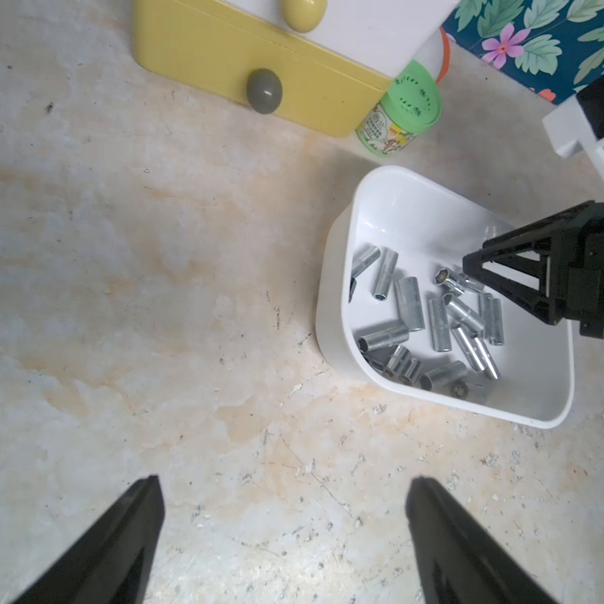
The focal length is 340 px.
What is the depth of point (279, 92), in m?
0.260
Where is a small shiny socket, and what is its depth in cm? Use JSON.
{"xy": [389, 258], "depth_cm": 32.0}
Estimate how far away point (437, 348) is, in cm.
32.4
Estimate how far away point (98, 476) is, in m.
0.206
